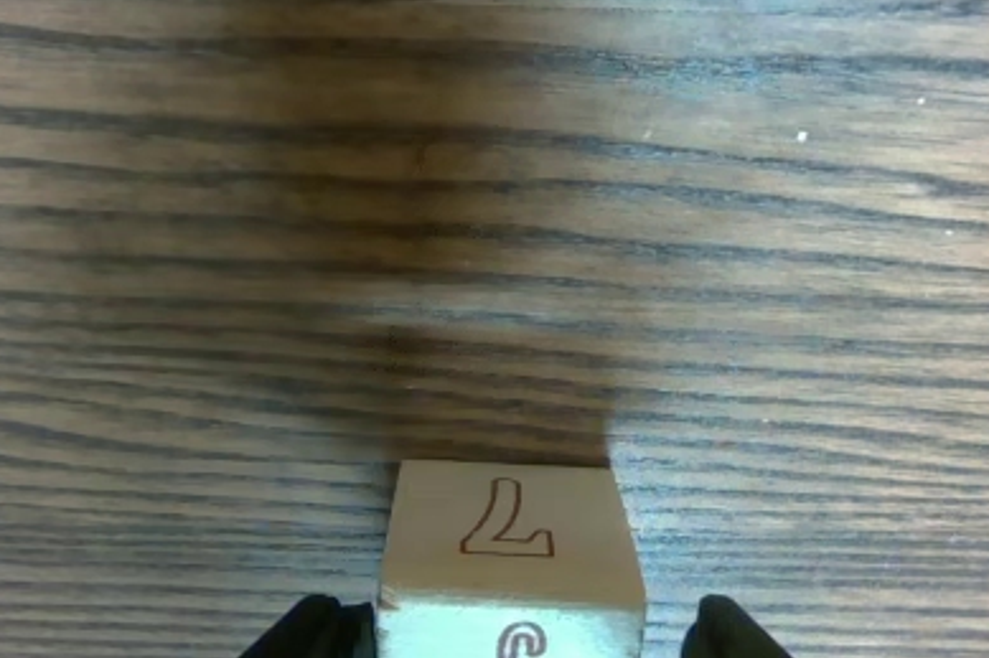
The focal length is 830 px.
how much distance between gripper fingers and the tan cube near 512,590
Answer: 0.3 inches.
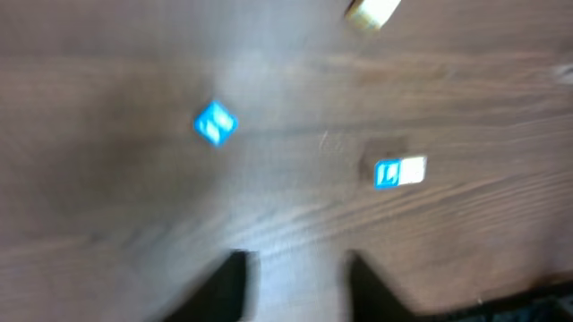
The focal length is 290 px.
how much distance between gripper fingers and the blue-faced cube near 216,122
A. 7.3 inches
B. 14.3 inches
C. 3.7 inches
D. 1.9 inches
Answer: A
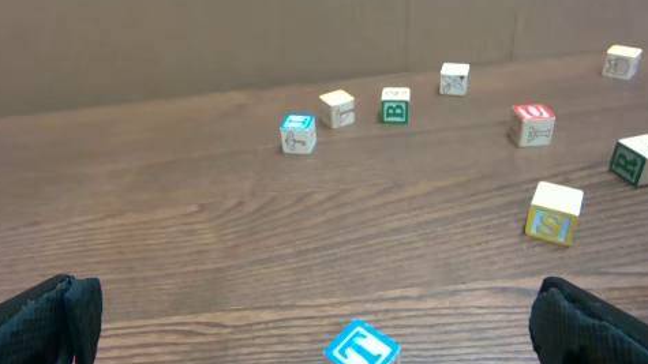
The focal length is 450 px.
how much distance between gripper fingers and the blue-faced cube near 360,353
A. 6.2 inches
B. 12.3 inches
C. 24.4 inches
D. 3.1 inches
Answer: A
